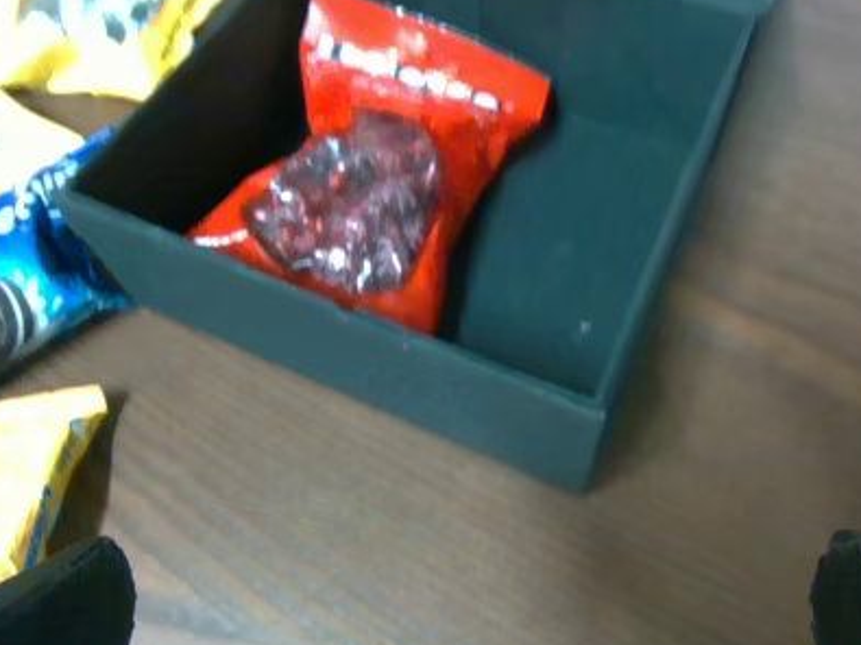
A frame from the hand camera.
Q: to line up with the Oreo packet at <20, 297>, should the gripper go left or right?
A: Left.
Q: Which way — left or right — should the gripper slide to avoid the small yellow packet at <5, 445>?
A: Right.
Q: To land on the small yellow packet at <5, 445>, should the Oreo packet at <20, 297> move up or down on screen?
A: Down.
